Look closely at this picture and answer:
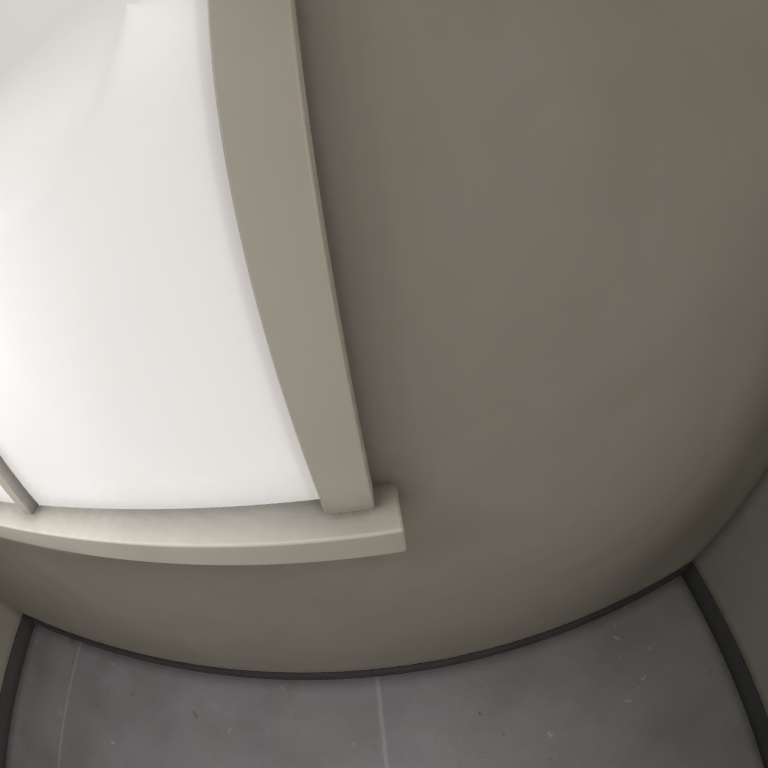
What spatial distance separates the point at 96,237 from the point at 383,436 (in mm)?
239

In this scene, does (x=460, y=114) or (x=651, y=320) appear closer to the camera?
(x=460, y=114)

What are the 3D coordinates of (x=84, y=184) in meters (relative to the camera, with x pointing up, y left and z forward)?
(0.115, 0.173, 0.125)

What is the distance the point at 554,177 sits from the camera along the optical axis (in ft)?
0.542

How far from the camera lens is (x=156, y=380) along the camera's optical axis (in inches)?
7.92

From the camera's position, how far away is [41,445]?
0.219 metres

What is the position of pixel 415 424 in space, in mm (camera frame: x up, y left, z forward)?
(-30, -23, 254)

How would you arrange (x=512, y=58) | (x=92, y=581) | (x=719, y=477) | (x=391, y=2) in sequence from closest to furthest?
(x=391, y=2) → (x=512, y=58) → (x=92, y=581) → (x=719, y=477)

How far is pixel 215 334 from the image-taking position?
190mm

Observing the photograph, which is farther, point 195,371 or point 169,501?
point 169,501

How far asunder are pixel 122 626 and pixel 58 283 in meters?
0.872

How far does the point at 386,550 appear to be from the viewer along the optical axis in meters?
0.259

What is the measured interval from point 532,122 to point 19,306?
363 millimetres

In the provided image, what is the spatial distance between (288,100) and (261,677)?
1.228m

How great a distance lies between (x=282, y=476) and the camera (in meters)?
0.259

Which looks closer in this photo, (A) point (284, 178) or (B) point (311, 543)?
(A) point (284, 178)

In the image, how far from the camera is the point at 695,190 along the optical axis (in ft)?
0.540

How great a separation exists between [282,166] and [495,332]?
0.161 meters

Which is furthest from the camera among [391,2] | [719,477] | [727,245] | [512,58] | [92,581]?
[719,477]

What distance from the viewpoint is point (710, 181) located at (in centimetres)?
15.9

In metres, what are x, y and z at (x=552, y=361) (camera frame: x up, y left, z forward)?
(0.017, -0.124, 0.237)

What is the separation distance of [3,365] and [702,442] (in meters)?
0.799

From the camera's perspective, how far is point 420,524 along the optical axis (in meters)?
0.327
